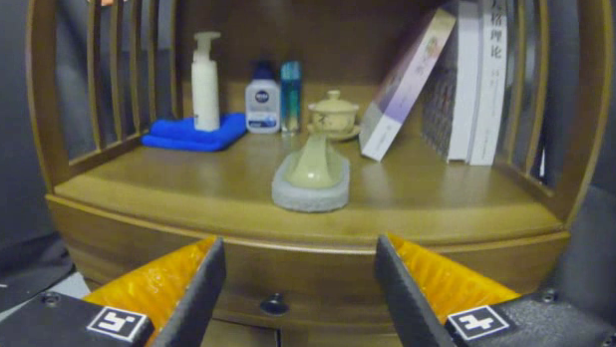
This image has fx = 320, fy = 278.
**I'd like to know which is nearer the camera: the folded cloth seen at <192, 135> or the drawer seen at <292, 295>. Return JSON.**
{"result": "drawer"}

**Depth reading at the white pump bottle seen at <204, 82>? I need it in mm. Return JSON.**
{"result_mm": 483}

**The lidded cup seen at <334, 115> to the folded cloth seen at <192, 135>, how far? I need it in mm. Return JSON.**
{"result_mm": 219}

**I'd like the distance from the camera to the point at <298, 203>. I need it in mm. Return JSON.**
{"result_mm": 290}

